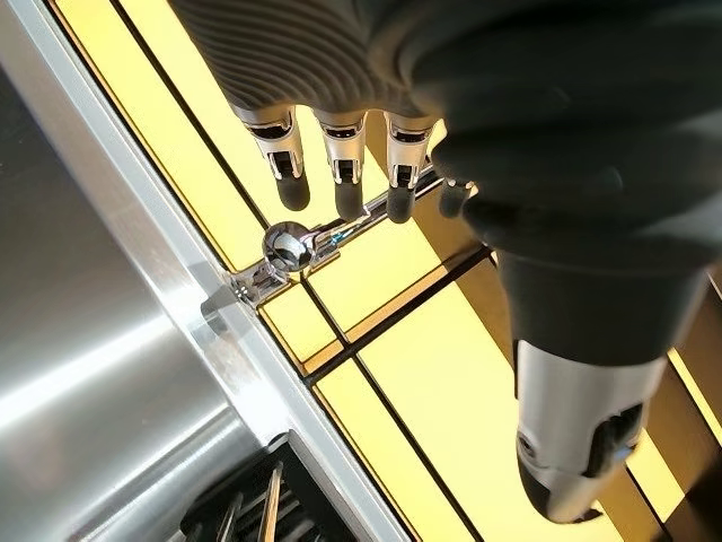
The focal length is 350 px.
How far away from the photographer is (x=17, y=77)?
0.996 feet

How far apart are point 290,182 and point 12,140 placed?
0.990 feet

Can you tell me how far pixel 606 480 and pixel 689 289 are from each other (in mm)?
50

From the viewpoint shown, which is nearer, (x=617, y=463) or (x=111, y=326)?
(x=617, y=463)

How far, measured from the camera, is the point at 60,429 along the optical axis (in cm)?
27.1

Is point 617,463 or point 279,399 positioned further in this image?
point 279,399

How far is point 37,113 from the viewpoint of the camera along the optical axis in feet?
0.992

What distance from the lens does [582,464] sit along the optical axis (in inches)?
3.02

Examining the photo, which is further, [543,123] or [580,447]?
[580,447]

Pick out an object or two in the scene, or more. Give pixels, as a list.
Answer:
- small metal fitting (282, 244)

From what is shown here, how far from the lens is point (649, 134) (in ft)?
0.147

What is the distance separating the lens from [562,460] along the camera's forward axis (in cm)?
7.8

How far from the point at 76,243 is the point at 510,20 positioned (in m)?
0.360

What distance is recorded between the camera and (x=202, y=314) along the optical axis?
1.025 feet

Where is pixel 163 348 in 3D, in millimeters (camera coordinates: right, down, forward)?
(-174, 48, 301)

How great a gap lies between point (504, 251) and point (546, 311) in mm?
13

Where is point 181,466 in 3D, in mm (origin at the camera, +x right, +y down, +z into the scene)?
(-153, 143, 289)

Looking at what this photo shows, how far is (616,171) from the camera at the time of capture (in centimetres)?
4.8
